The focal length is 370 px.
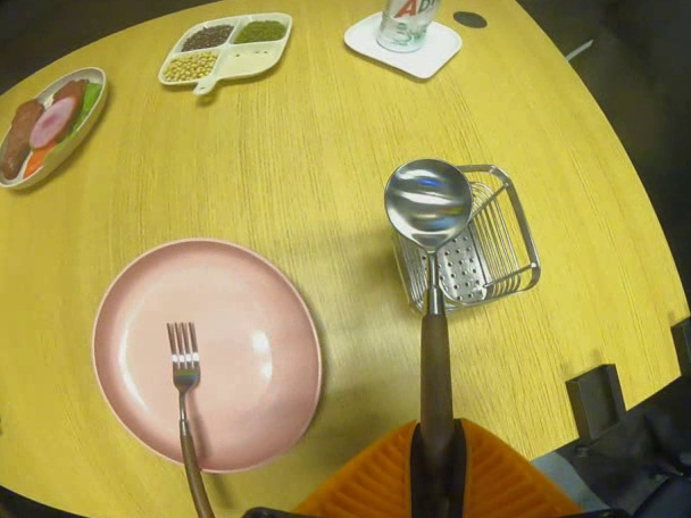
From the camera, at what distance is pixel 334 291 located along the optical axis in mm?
311

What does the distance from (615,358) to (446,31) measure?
0.550 metres

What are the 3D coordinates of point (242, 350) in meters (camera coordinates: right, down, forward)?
(-0.088, 0.082, 0.283)

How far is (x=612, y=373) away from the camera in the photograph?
267 mm

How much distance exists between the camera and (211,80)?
35.2 cm

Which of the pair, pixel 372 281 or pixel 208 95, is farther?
pixel 208 95

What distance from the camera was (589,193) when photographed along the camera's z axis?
357 mm

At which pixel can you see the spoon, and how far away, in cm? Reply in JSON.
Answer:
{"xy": [427, 231], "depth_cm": 16.8}

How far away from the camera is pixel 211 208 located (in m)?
0.329

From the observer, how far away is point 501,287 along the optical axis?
0.299 metres

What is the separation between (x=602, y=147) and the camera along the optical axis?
0.384 meters

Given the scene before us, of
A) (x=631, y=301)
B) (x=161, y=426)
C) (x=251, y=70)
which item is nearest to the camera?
(x=161, y=426)

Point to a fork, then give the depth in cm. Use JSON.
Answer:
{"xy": [184, 375], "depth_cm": 27.1}

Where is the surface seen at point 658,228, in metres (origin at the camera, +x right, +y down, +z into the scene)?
(0.400, -0.052, 0.347)

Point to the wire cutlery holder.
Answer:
[491, 248]

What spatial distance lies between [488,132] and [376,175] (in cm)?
15.2

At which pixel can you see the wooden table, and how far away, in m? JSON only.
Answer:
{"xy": [299, 151], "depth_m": 0.354}

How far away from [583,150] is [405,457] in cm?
46.1

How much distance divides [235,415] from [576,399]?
1.011 feet

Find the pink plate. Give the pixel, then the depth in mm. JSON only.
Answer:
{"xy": [252, 401], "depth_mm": 270}

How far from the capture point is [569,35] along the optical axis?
0.547m

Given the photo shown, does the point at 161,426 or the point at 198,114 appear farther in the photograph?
the point at 198,114
